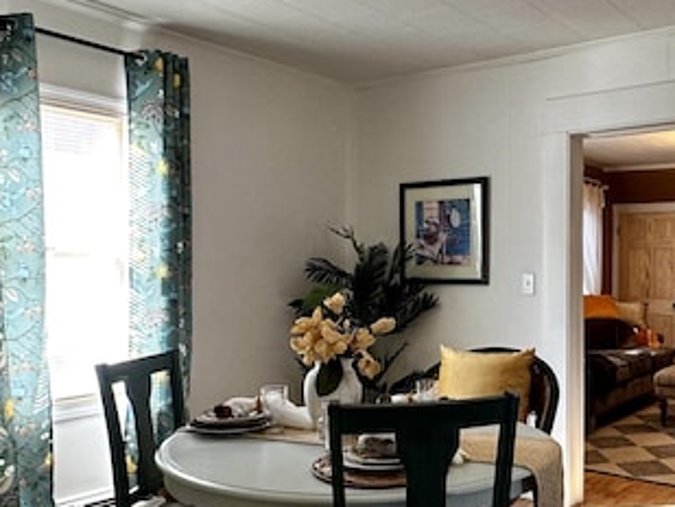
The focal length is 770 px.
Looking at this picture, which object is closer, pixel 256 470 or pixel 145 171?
pixel 256 470

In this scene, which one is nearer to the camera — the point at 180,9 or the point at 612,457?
the point at 180,9

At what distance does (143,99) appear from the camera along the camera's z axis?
404 centimetres

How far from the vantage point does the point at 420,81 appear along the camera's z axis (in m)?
4.94

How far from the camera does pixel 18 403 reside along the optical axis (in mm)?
3451

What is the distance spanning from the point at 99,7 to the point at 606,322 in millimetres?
5242

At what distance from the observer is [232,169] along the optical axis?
14.9 ft

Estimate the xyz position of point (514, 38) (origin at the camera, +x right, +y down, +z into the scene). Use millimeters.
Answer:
(943, -1129, 4108)

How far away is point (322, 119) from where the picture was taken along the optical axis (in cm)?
512

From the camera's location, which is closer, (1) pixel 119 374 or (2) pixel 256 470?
(2) pixel 256 470

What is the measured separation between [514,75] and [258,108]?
1.50 meters

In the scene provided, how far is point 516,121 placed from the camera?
14.6ft

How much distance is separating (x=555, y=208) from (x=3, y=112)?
2.70 meters

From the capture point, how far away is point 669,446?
5.36m

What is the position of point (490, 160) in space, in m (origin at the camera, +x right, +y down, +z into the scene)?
(0.91, -0.55, 4.57)

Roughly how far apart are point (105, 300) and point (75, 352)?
0.30 meters

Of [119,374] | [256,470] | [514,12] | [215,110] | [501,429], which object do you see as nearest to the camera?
[501,429]

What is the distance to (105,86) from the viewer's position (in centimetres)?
403

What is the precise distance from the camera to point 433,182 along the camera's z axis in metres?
4.82

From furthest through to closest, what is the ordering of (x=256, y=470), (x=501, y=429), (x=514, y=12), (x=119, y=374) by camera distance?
(x=514, y=12), (x=119, y=374), (x=256, y=470), (x=501, y=429)

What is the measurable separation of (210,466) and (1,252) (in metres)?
1.75

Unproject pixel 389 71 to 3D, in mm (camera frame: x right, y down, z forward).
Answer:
(341, -1116, 4894)

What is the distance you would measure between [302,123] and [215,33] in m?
0.89
